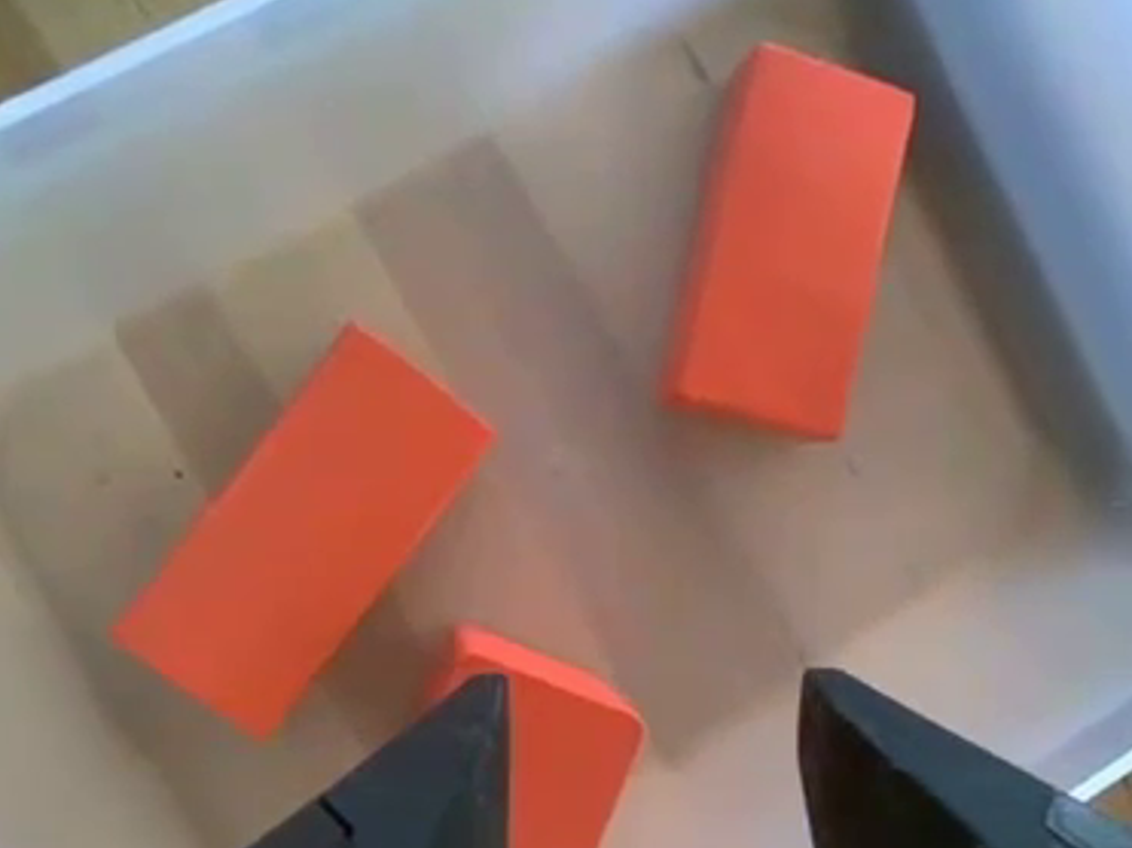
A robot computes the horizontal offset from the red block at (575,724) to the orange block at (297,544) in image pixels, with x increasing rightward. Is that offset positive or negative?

Negative

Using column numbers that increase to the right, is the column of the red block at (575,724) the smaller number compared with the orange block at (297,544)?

No

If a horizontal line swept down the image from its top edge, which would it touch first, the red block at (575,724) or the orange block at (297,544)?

The orange block

